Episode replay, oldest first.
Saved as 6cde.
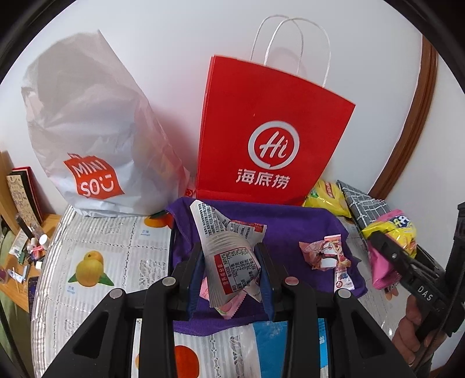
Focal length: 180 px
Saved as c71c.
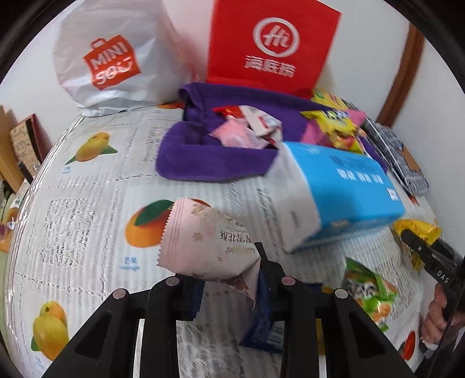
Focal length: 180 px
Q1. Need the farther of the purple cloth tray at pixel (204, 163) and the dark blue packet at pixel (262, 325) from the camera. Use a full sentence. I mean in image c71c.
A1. Between the purple cloth tray at pixel (204, 163) and the dark blue packet at pixel (262, 325), the object deeper in the scene is the purple cloth tray.

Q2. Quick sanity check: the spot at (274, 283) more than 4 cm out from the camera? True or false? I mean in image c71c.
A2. True

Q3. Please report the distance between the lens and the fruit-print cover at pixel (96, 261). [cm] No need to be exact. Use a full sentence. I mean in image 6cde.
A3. Seen from the camera, the fruit-print cover at pixel (96, 261) lies at a depth of 22 cm.

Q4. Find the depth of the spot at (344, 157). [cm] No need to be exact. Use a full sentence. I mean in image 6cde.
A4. The spot at (344, 157) sits 44 cm from the camera.

